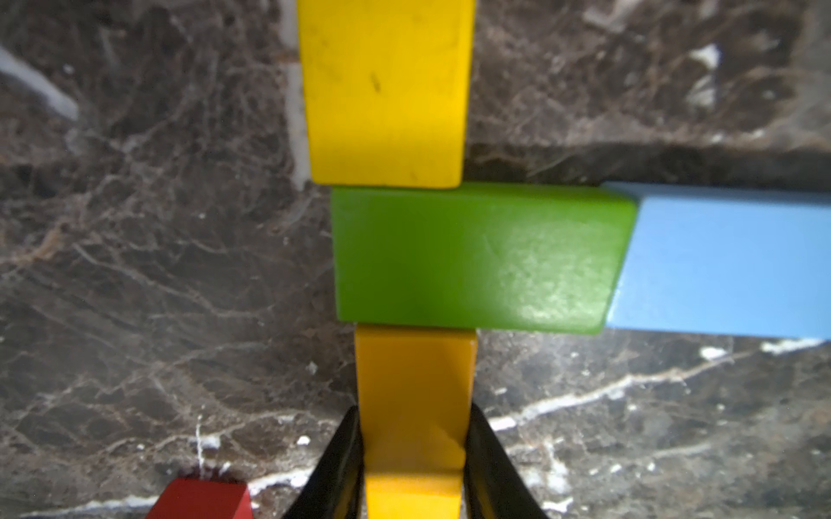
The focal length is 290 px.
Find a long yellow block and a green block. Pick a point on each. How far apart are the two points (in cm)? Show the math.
Long yellow block: at (385, 52), depth ≈ 4.9 cm
Green block: at (506, 256), depth ≈ 6.0 cm
Difference across the image ≈ 4.0 cm
Depth difference = 6.0 − 4.9 = 1.1 cm
Distance = √(difference across the image² + depth difference²) = √(4.0² + 1.1²) = 4.1 cm
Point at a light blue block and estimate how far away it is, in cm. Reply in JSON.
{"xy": [728, 260], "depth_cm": 5.9}
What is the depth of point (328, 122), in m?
0.053
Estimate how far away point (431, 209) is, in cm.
5.7
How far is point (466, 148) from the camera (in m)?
0.068
